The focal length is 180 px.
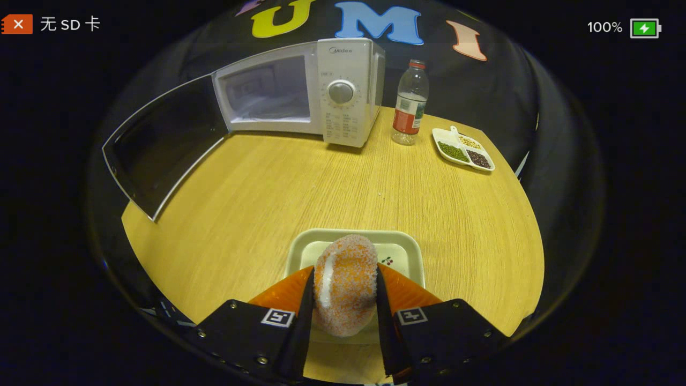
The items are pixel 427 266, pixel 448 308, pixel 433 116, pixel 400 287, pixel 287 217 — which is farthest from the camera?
pixel 433 116

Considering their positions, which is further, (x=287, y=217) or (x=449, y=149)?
(x=449, y=149)

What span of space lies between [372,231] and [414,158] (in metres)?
0.211

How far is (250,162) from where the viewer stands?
316mm

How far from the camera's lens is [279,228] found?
0.222 metres

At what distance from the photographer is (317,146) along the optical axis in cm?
34.6

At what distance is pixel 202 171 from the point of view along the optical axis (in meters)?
0.300

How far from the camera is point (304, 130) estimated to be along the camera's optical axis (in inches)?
13.42

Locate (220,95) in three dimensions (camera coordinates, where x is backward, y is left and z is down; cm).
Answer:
(-27.7, 32.0, -29.5)

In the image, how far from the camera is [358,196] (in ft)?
0.848

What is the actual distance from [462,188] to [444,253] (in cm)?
15.7

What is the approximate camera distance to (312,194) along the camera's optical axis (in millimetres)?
260

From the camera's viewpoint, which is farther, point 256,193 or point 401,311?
point 256,193

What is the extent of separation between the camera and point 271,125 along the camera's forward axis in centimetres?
34.9

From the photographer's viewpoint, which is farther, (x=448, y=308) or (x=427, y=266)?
(x=427, y=266)

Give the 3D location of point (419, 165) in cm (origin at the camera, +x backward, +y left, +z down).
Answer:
(-31.0, -14.9, -7.0)

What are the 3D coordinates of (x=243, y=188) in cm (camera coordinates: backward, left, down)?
(-26.7, 17.8, -1.6)

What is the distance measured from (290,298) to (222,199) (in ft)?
0.837

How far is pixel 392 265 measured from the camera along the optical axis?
189mm

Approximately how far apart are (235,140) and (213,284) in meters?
0.408

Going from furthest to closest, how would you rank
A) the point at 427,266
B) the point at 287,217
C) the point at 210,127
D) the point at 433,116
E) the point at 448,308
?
1. the point at 433,116
2. the point at 210,127
3. the point at 287,217
4. the point at 427,266
5. the point at 448,308

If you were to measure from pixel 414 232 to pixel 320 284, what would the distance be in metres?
0.155

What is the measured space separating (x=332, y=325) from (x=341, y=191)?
208mm
